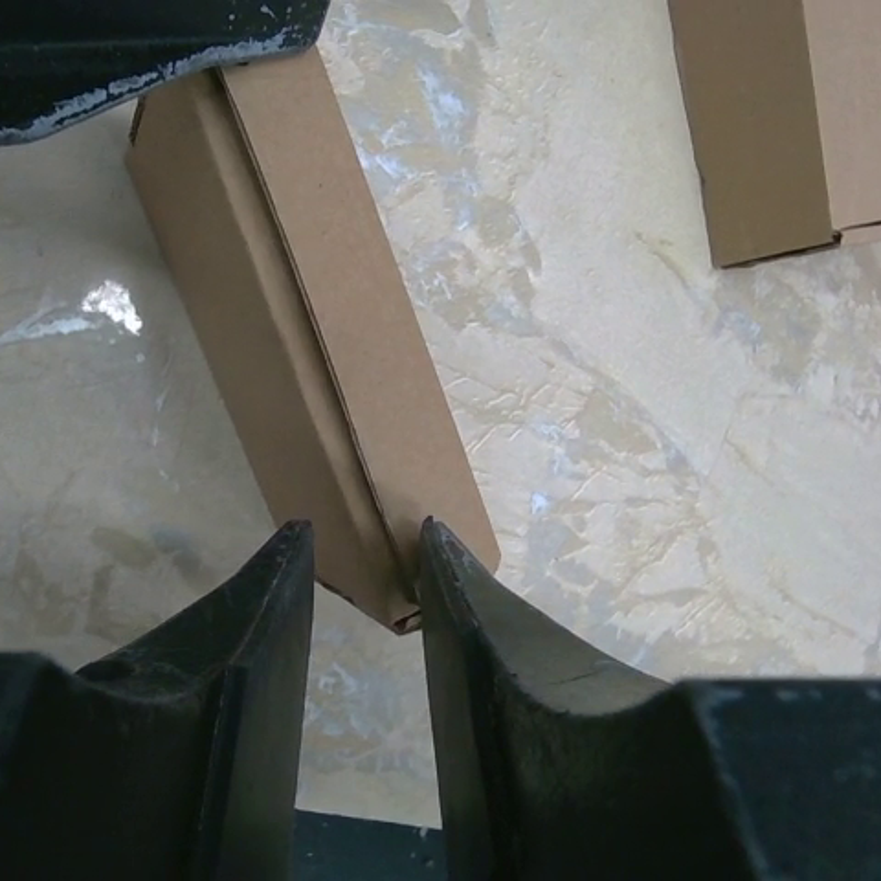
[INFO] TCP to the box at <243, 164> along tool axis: 4.7 cm
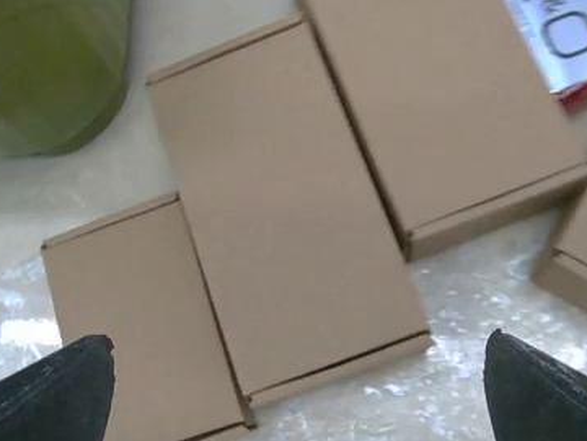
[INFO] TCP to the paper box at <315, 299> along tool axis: 10.1 cm
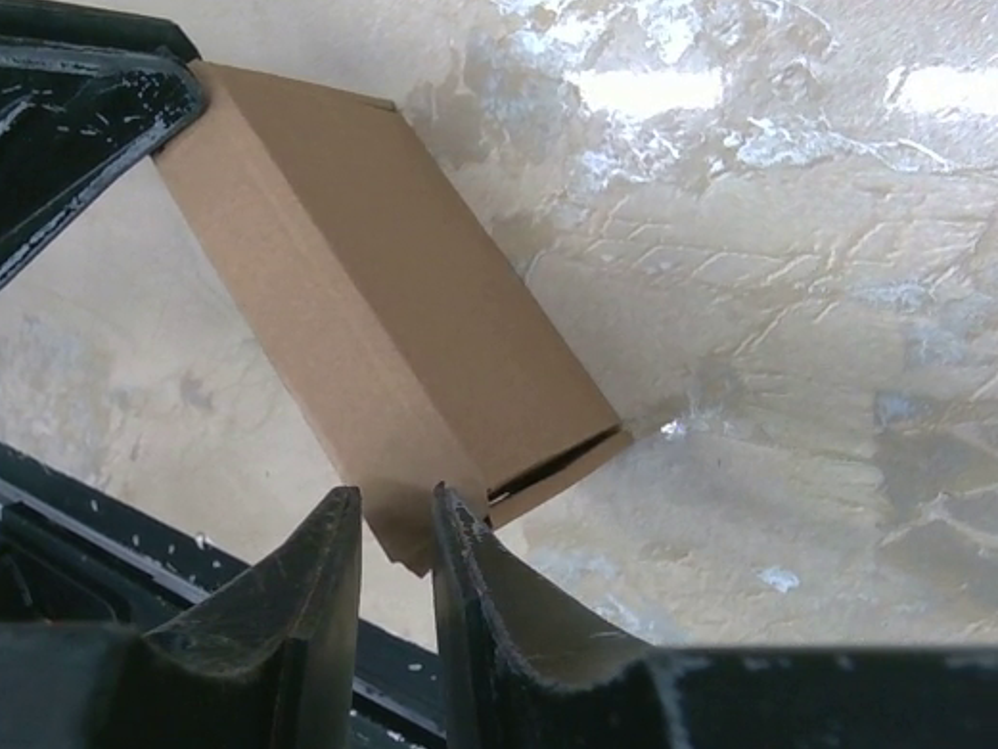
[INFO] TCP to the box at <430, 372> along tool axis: 3.5 cm
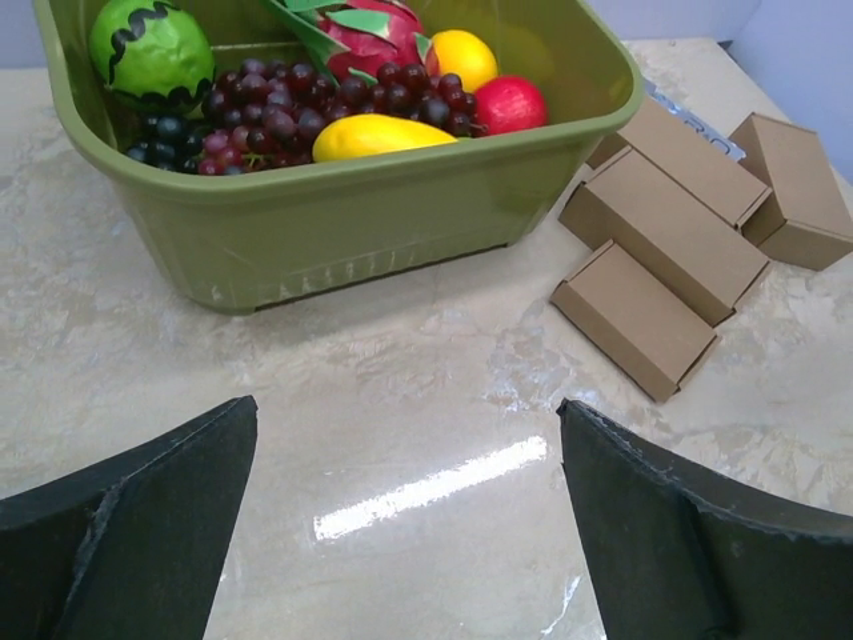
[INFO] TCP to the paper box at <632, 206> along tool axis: 32.6 cm
